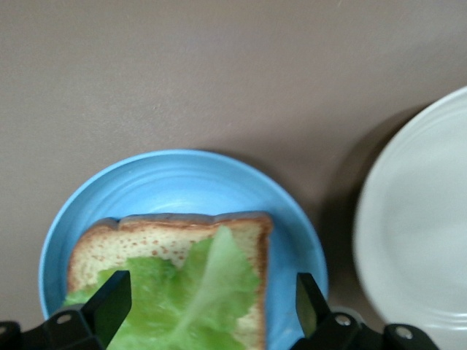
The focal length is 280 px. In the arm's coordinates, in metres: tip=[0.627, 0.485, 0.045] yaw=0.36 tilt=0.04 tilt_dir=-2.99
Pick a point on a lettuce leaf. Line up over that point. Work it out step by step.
Lettuce leaf: pixel (187, 308)
Spot straight below the gripper: (220, 261)
Error right in the image ≈ -0.020 m
Error up in the image ≈ -0.025 m
Image right, in the arm's axes = (cos(yaw), sin(yaw)) = (cos(0.36), sin(0.36)) = (0.936, 0.352)
Image up, in the arm's axes = (-sin(yaw), cos(yaw)) = (-0.352, 0.936)
Move = error right * image right + error up * image up = -0.020 * (0.936, 0.352) + (-0.025) * (-0.352, 0.936) = (-0.010, -0.030) m
Goal = tip + move = (0.627, 0.485) + (-0.010, -0.030) = (0.617, 0.455) m
Length of the move = sqrt((-0.010)^2 + (-0.030)^2) = 0.032 m
Lined up already (within 0.02 m)? 0.032 >= 0.02, so no
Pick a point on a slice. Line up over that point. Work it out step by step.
Slice: pixel (166, 236)
Spot straight below the gripper: (220, 261)
Error right in the image ≈ -0.037 m
Error up in the image ≈ 0.016 m
Image right, in the arm's axes = (cos(yaw), sin(yaw)) = (cos(0.36), sin(0.36)) = (0.936, 0.352)
Image up, in the arm's axes = (-sin(yaw), cos(yaw)) = (-0.352, 0.936)
Move = error right * image right + error up * image up = -0.037 * (0.936, 0.352) + 0.016 * (-0.352, 0.936) = (-0.040, 0.002) m
Goal = tip + move = (0.627, 0.485) + (-0.040, 0.002) = (0.587, 0.487) m
Length of the move = sqrt((-0.040)^2 + 0.002^2) = 0.040 m
Lined up already (within 0.02 m)? 0.040 >= 0.02, so no
